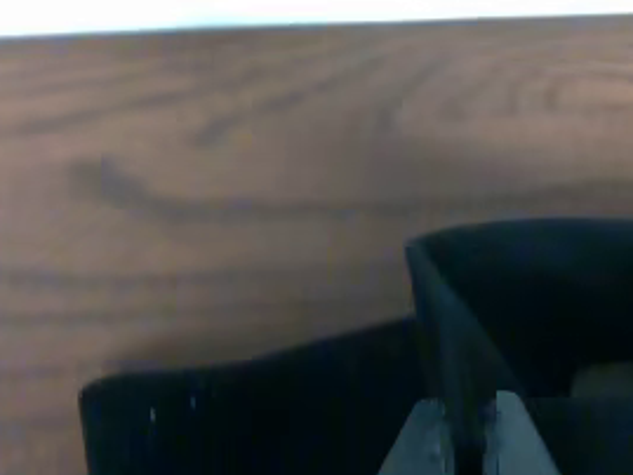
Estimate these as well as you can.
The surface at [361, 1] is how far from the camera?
13.8 in.
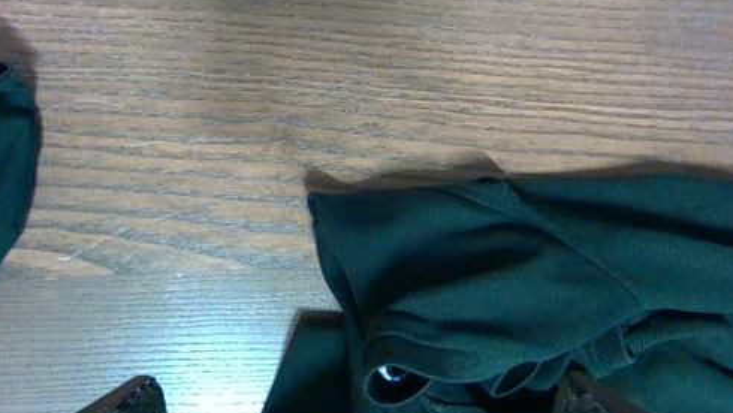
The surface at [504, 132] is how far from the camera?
11.7 in.
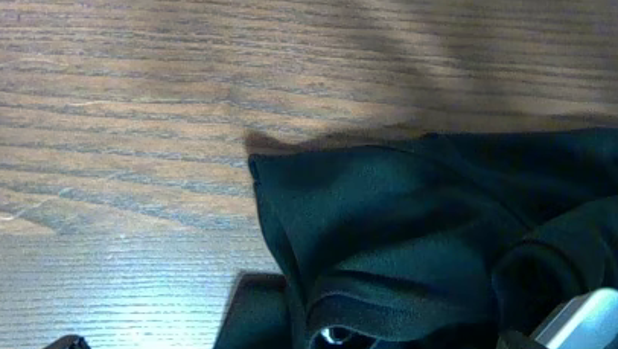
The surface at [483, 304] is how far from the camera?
9.4 in.
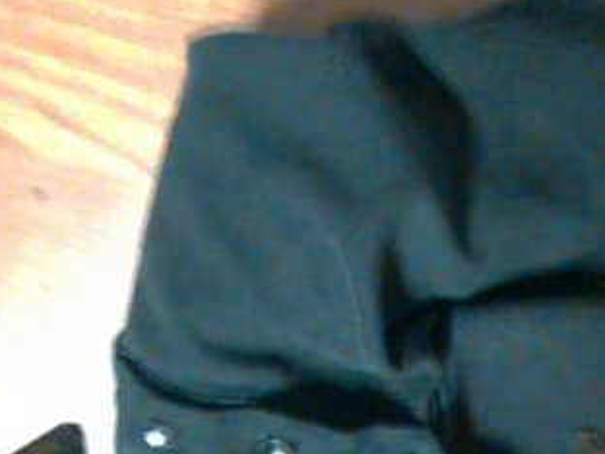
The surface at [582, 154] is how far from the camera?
7.9 in.
